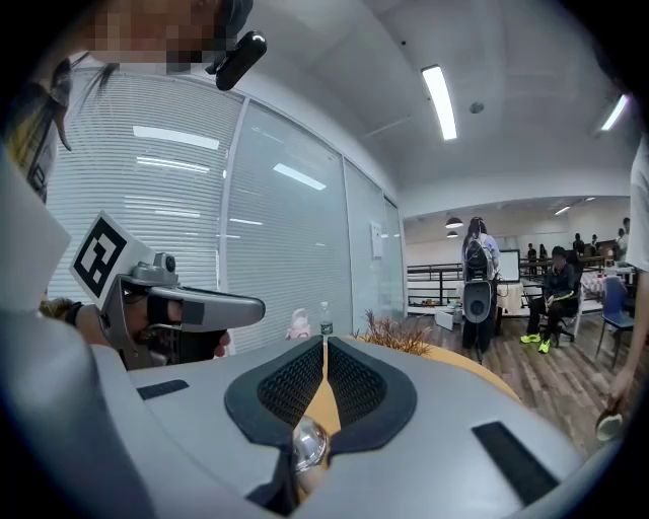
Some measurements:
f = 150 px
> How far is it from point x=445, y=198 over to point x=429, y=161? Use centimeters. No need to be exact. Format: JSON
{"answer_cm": 90}
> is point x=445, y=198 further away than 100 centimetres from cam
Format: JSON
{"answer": true}
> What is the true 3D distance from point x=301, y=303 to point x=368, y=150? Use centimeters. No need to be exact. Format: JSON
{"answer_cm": 247}
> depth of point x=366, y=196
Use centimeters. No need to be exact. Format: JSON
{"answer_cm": 187}
